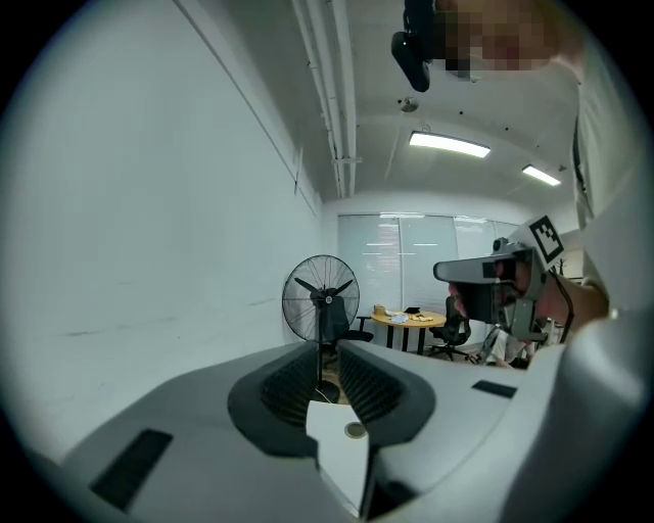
Taking depth into account, what's the distance between pixel (319, 161) and pixel (341, 156)?
A) 0.39 m
B) 0.62 m
C) 1.00 m
C) 1.00 m
So how far is pixel (394, 333) from pixel (280, 312)?
A) 2.10 m
B) 3.35 m
C) 0.82 m
D) 1.31 m
A) 2.10 m
When you look at this picture and think about how far things are from the camera, which would you say is nearer, pixel (341, 156) or pixel (359, 268)?
A) pixel (341, 156)
B) pixel (359, 268)
A) pixel (341, 156)
Distance of pixel (386, 329) relative to pixel (320, 247)?
A) 0.38 m
B) 0.82 m
C) 1.78 m
C) 1.78 m
camera-to-pixel (319, 161) minus camera-to-pixel (280, 312)?
A) 1.43 m
B) 4.69 m
C) 2.59 m
D) 8.48 m
A) 1.43 m
